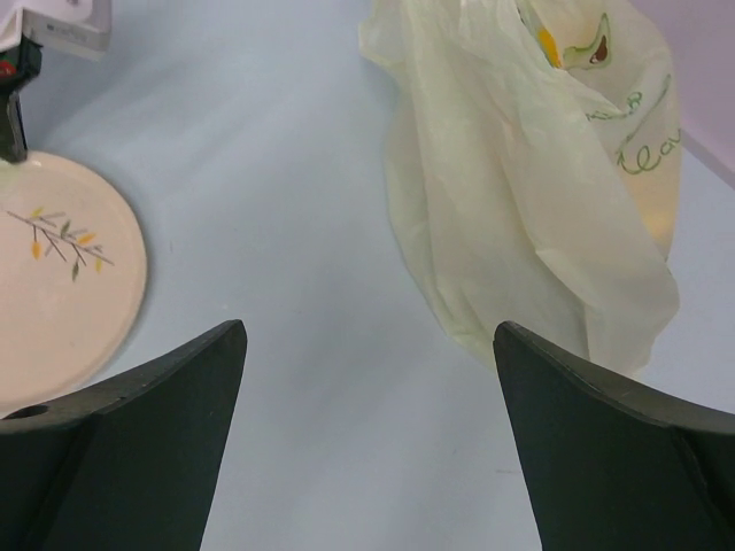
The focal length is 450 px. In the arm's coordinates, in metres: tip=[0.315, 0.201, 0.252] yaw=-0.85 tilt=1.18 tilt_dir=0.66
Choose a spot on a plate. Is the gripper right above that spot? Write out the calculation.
Plate: at (63, 287)
Going straight down, the gripper lands at: (331, 378)
Offset right in the image: about -0.215 m
Offset up in the image: about 0.068 m
Image right, in the arm's axes = (cos(yaw), sin(yaw)) = (cos(-0.85), sin(-0.85)) = (0.660, -0.751)
Image up, in the arm's axes = (-sin(yaw), cos(yaw)) = (0.751, 0.660)
Move = offset right * image right + offset up * image up = -0.215 * (0.660, -0.751) + 0.068 * (0.751, 0.660) = (-0.091, 0.206) m
Target = tip + move = (0.315, 0.201) + (-0.091, 0.206) = (0.224, 0.407) m
Length of the move = sqrt((-0.091)^2 + 0.206^2) = 0.225 m
Lined up (within 0.02 m)? 0.225 >= 0.02, so no
